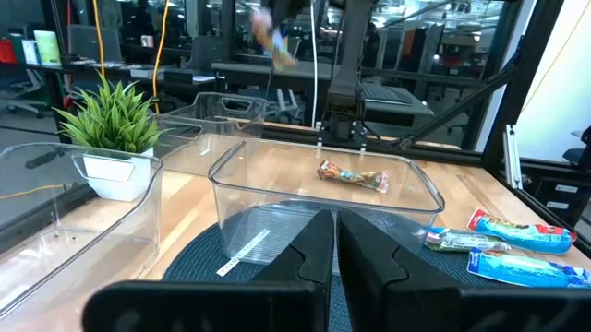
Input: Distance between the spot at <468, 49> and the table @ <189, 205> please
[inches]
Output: About 112.1 inches.
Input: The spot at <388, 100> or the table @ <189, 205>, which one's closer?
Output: The table @ <189, 205>.
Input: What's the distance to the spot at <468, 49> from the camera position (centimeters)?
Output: Roughly 252.7 centimeters.
